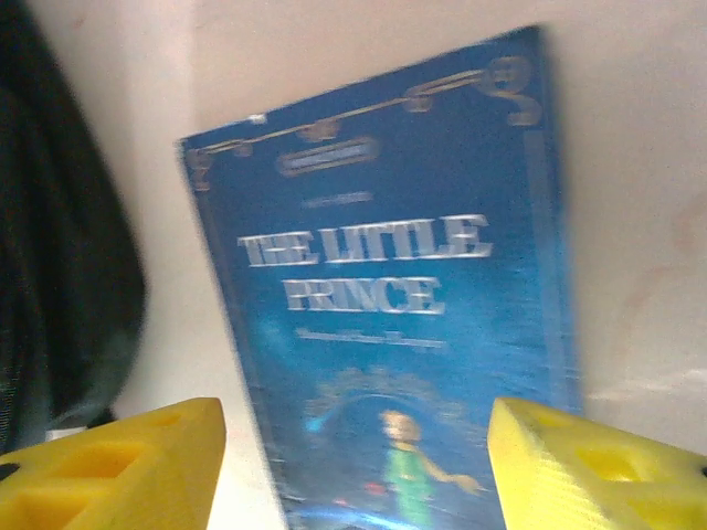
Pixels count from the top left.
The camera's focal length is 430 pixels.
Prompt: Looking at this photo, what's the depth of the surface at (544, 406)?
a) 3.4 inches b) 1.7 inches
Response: a)

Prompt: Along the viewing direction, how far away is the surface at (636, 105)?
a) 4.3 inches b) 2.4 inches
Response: a)

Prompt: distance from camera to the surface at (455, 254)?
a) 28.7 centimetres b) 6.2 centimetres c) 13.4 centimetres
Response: c)

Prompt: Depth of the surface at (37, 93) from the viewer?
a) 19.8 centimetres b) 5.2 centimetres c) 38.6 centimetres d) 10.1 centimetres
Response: a)

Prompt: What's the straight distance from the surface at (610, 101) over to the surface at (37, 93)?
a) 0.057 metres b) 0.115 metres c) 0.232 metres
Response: c)

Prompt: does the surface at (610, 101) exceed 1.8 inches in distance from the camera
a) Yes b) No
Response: a)

